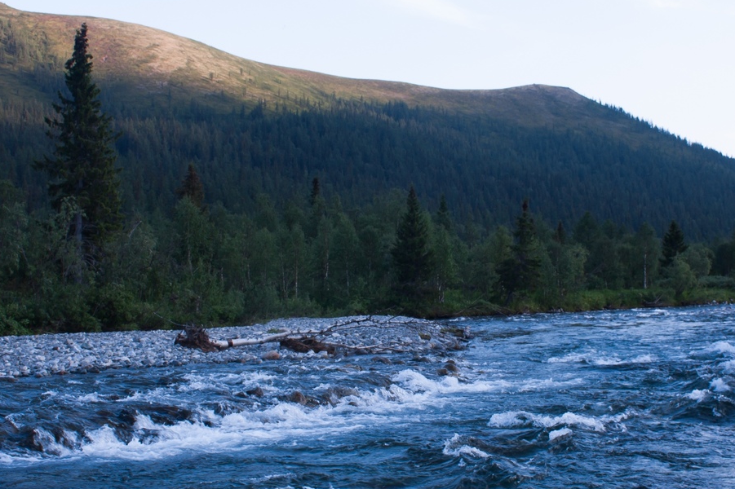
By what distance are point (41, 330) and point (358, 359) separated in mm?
18413

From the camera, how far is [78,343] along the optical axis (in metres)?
30.1

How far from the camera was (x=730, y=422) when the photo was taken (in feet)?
52.0

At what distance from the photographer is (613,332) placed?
139 feet

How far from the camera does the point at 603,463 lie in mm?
12596

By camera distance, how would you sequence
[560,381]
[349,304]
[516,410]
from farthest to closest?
[349,304]
[560,381]
[516,410]

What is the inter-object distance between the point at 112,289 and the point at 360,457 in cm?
2978

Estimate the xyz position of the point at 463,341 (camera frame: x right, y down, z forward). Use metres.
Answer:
(5.21, 5.27, 38.95)

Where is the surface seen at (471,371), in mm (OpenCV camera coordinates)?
(3766, 4605, 26170)

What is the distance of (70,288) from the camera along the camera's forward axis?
127 feet

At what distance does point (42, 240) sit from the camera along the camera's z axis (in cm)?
4189

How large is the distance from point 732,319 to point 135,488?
52.6m

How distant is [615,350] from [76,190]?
3450 cm

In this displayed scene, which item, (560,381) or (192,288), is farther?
(192,288)

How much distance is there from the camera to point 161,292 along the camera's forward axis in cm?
4556

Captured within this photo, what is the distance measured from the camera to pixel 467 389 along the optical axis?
21681mm

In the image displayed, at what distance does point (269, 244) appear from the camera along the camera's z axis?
75.5 meters

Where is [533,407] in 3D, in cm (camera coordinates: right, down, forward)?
(412, 405, 1787)

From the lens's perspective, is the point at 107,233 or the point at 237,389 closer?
the point at 237,389

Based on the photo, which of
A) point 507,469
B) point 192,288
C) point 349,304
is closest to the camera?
point 507,469

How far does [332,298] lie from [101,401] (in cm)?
5332

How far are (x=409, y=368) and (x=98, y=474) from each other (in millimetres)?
13613

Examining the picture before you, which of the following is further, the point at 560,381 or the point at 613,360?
the point at 613,360
